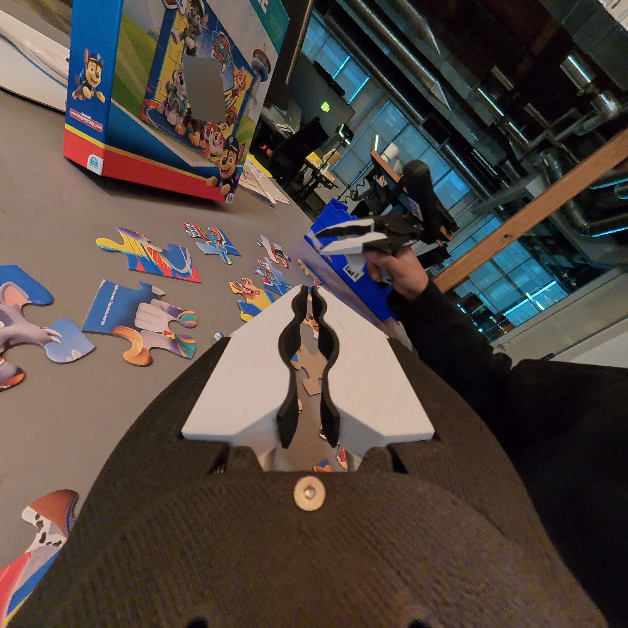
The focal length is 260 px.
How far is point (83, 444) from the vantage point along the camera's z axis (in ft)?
0.358

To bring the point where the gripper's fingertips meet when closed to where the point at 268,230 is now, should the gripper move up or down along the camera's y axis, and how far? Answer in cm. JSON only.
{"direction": "up", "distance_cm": 13.0}

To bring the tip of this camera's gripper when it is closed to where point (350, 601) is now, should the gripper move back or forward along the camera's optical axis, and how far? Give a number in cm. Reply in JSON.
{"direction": "back", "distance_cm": 11.4}

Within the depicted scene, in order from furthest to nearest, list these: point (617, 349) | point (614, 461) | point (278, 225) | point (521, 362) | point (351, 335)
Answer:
1. point (617, 349)
2. point (278, 225)
3. point (521, 362)
4. point (614, 461)
5. point (351, 335)

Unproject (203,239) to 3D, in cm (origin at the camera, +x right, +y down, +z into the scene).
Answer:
(-11.8, -8.0, 28.2)

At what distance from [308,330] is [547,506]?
11.67 inches

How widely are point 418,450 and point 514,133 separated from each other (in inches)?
196.05

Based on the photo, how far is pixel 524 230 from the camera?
2466 millimetres

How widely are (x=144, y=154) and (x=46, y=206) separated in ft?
0.309

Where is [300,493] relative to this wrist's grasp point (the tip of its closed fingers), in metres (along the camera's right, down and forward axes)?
(-0.003, 0.049, -0.102)

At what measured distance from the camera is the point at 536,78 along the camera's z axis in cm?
310.7

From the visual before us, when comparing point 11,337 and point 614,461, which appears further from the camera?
point 614,461

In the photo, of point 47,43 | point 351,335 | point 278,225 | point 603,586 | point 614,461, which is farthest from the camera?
point 278,225

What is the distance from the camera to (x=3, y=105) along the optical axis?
0.202 m

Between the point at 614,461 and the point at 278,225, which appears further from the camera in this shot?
the point at 278,225

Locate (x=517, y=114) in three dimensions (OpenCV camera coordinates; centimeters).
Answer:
(275.7, -269.9, 356.2)

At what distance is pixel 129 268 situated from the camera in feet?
0.608

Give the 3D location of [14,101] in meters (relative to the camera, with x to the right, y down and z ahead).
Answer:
(-0.241, -0.171, 0.212)

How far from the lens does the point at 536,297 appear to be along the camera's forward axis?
489.0 cm

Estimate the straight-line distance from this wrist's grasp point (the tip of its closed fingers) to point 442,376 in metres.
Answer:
0.383

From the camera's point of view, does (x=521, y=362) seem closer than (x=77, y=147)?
No

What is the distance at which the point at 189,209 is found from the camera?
0.302 metres

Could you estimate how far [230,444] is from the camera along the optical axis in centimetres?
6.3

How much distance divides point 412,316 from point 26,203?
0.452m

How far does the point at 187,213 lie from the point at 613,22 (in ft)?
9.684

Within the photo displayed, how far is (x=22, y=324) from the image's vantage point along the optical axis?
120 mm

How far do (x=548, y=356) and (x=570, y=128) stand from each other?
229.4 centimetres
